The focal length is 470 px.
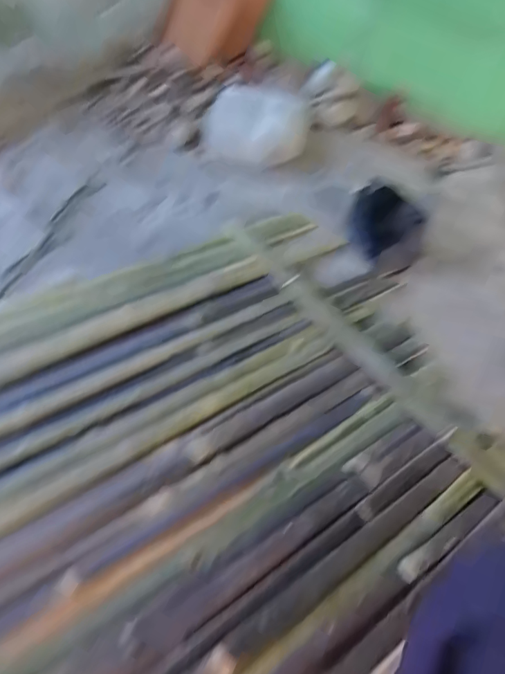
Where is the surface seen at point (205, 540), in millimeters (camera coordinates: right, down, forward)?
(-60, 259, 600)

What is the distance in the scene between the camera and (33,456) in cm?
65.9

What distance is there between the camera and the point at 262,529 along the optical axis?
24.32 inches

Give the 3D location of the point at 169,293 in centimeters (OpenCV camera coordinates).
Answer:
(-15.7, -8.3, 89.1)

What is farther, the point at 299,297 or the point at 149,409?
the point at 299,297

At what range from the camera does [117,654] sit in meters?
0.524

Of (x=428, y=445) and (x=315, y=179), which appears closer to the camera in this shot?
(x=428, y=445)

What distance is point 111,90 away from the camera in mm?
1427

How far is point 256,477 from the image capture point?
653 millimetres

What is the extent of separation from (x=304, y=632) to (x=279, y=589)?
5.1cm

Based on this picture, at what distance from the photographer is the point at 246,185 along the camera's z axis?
1178mm

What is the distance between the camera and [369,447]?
0.676 meters

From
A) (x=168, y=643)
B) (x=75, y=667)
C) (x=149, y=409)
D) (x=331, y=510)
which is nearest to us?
(x=75, y=667)

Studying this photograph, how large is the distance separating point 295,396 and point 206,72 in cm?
111.6

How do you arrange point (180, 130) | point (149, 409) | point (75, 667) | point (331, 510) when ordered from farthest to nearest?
point (180, 130)
point (149, 409)
point (331, 510)
point (75, 667)

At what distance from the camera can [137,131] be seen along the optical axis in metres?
1.417

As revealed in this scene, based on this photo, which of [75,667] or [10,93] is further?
[10,93]

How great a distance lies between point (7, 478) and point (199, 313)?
0.395m

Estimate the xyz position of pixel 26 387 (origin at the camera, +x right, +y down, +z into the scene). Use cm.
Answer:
(-35.5, 7.9, 74.2)

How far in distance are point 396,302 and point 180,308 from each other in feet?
1.339

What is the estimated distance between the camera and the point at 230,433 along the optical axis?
682 mm

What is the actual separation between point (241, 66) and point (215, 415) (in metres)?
1.307

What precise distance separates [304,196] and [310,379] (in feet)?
1.881
